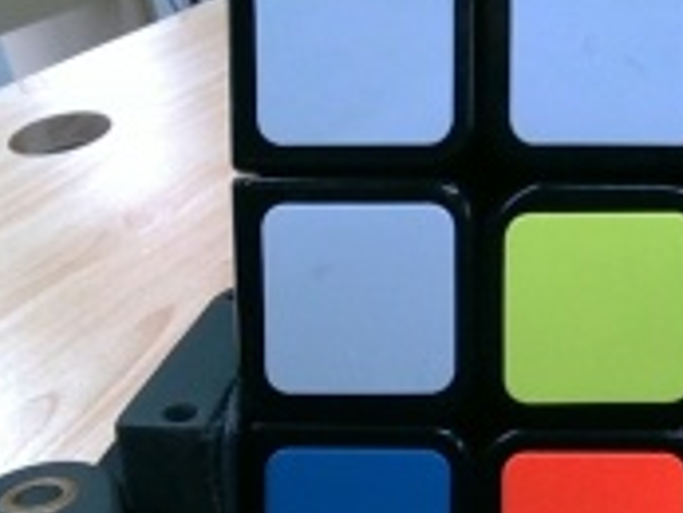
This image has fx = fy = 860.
- What's the camera's distance to the surface at 562,467, in mm?
- It's 71 millimetres away.
- What's the camera's distance to the surface at 404,92, in mm?
- It's 71 millimetres away.
- What's the camera's distance to the surface at 511,144, in mm?
- It's 70 millimetres away.
- What's the camera's distance to the surface at 637,443, in mm?
- It's 70 millimetres away.
